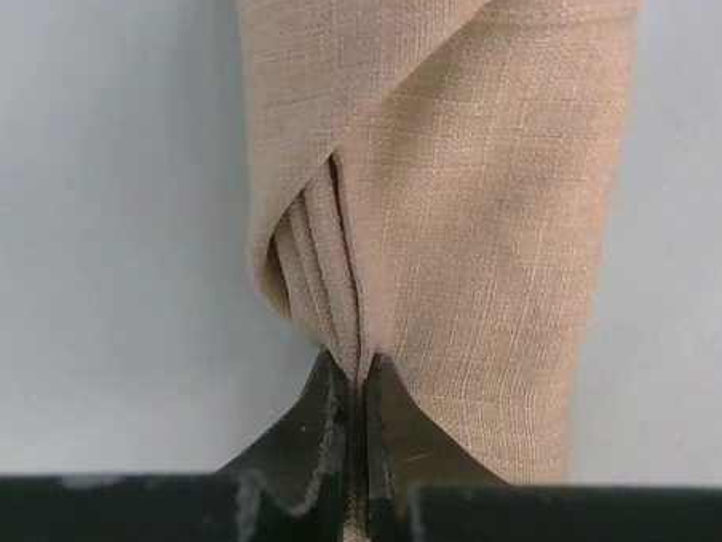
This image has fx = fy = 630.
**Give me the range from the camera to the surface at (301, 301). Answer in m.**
From the lens, the surface at (301, 301) is about 0.140 metres away.

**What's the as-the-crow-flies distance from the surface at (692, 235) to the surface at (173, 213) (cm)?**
The 3D distance between the surface at (692, 235) and the surface at (173, 213) comes to 14.6 centimetres.

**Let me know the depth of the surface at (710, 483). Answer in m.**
The surface at (710, 483) appears at a camera distance of 0.201 metres.

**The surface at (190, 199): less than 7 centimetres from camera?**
No.

